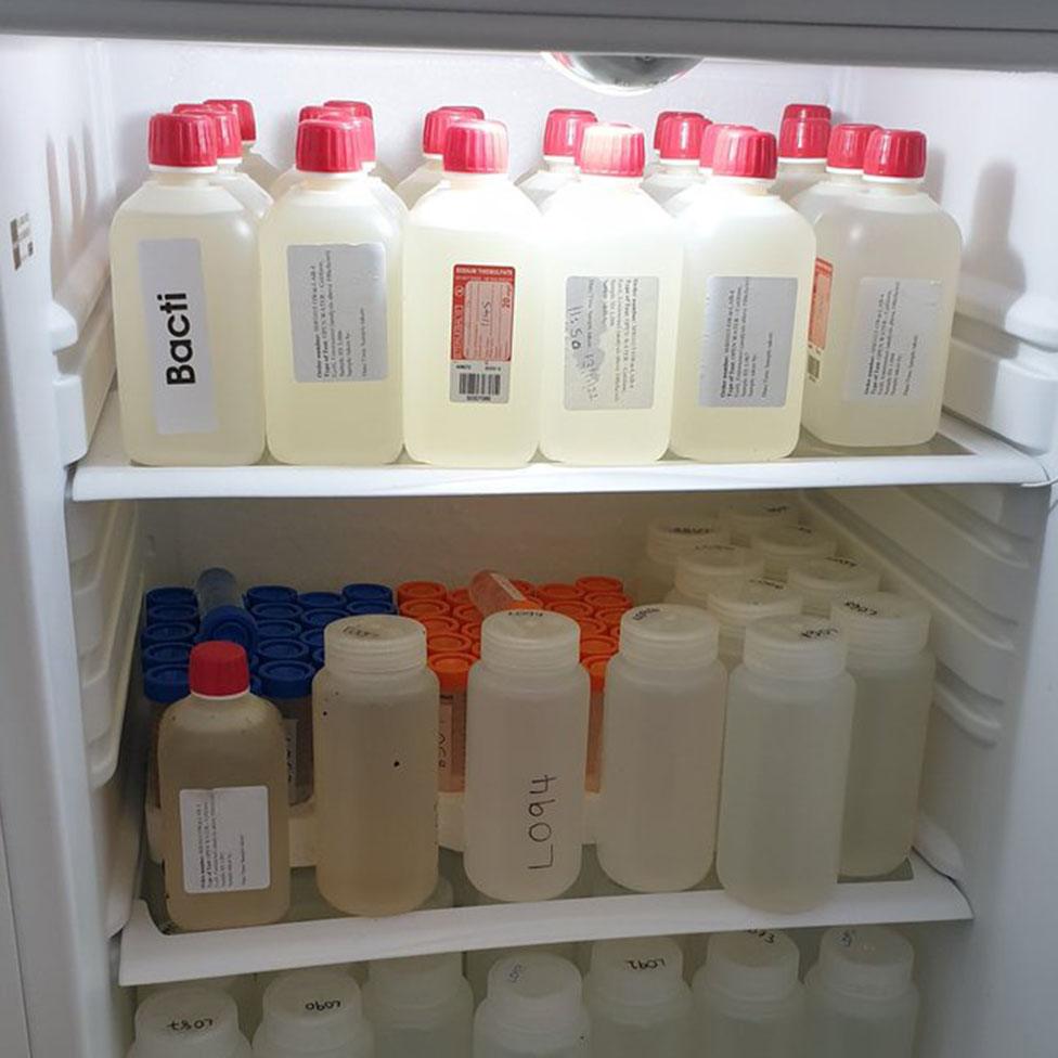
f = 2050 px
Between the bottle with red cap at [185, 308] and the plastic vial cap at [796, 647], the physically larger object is the bottle with red cap.
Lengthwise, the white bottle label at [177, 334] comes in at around 96 millimetres.
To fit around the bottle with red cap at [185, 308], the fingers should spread 71 millimetres.
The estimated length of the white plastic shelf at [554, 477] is 491 millimetres.
